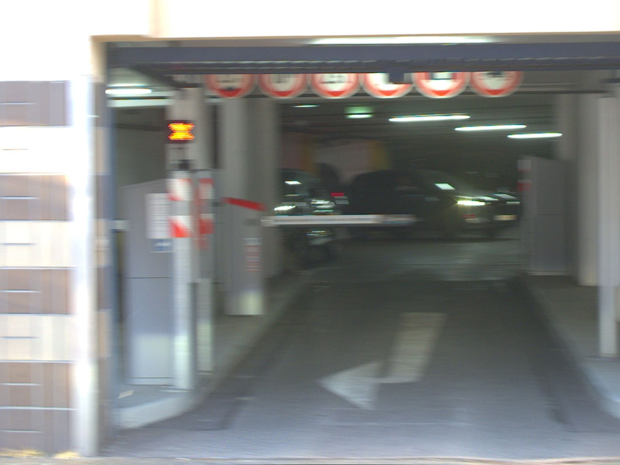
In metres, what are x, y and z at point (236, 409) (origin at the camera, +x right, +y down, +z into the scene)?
(-0.48, 1.16, 8.76)

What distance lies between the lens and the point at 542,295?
1491 centimetres

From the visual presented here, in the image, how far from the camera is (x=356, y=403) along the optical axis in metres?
8.98

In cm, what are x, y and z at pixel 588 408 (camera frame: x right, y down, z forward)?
(183, 115, 872)

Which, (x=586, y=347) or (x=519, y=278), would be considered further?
(x=519, y=278)

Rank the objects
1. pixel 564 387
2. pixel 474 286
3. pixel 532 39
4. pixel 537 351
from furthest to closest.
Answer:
pixel 474 286 > pixel 537 351 > pixel 564 387 > pixel 532 39

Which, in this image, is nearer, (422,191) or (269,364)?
(269,364)

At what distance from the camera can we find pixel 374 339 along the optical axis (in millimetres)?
11953

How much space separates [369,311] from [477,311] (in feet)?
3.75

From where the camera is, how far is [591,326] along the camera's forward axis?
1170 centimetres

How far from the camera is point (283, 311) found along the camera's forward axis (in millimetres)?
13115

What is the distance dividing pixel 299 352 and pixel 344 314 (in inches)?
101

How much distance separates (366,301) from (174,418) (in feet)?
22.3

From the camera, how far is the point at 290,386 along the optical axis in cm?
966

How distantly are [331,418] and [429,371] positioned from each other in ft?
6.42

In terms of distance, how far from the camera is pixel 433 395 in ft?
30.4

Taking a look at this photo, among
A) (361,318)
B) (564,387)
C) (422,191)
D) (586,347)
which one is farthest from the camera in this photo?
(422,191)

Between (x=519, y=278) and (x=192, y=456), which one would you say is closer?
(x=192, y=456)

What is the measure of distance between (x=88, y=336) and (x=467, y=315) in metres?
6.81

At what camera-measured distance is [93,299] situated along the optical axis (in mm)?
7116

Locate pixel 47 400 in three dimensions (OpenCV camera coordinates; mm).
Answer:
(-1419, 898, 7185)

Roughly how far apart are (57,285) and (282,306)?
6435mm

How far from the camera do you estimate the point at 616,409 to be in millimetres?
8368
